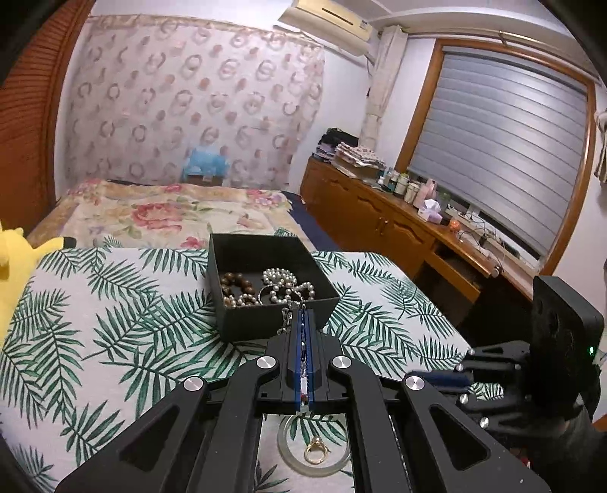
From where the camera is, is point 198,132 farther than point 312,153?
No

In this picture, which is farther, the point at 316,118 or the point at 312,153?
the point at 312,153

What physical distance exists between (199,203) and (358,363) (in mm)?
1229

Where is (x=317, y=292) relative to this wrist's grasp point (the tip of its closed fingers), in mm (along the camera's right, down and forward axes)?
(18, 9, 161)

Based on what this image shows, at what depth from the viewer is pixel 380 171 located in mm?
1780

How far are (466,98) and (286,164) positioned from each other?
1760 millimetres

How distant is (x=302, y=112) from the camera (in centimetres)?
185.4

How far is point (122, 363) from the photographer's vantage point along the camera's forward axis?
0.506 feet

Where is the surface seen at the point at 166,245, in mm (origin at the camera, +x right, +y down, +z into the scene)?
(-502, -48, 752)

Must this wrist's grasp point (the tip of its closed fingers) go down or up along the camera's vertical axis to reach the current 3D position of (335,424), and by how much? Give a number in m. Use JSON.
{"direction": "down", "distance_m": 0.123}

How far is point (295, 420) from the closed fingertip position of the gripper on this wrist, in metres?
0.121

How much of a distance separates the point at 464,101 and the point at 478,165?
0.583 metres

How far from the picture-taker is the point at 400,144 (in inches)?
68.66

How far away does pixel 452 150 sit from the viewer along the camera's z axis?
1402 millimetres

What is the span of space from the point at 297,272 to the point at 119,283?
0.815ft

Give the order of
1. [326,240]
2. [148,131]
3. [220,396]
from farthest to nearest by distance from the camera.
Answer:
[148,131]
[326,240]
[220,396]

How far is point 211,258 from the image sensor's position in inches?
10.33

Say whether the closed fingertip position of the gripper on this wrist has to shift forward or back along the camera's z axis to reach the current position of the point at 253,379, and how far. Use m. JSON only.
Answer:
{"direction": "back", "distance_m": 0.061}

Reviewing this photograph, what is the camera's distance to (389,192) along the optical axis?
5.535ft

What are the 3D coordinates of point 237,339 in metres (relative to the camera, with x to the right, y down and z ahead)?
(-0.068, 0.084, 0.227)

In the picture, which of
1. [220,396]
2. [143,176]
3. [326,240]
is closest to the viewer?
[220,396]

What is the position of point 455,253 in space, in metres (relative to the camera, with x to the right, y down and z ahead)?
(0.891, -0.029, 1.156)

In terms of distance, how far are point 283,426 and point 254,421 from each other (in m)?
0.149

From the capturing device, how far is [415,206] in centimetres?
150.5

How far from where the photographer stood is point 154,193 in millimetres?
1056

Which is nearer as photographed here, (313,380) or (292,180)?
(313,380)

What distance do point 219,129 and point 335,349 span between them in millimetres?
2081
